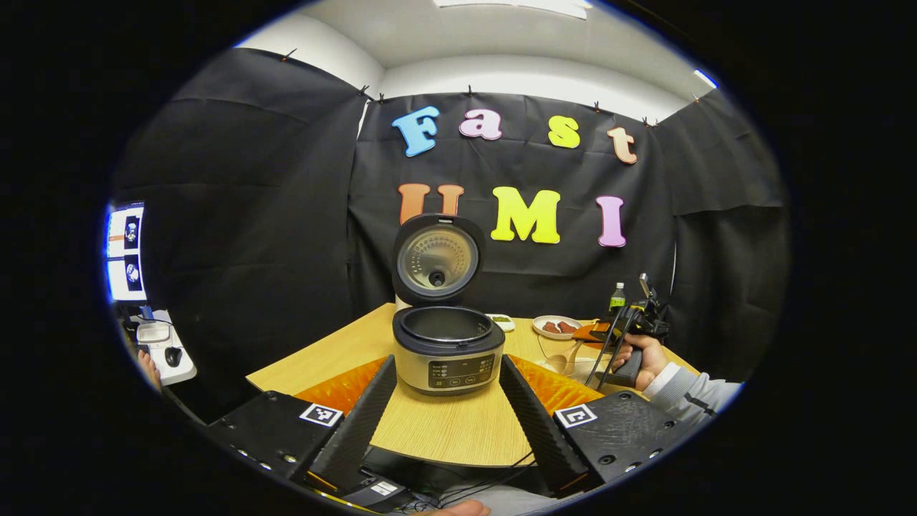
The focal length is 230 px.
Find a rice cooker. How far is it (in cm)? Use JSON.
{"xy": [431, 371], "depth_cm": 35.2}
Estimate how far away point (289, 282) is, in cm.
77.0
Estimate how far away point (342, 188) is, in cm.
98.5
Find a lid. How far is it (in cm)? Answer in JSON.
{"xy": [438, 241], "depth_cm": 49.9}
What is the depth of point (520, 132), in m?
0.996
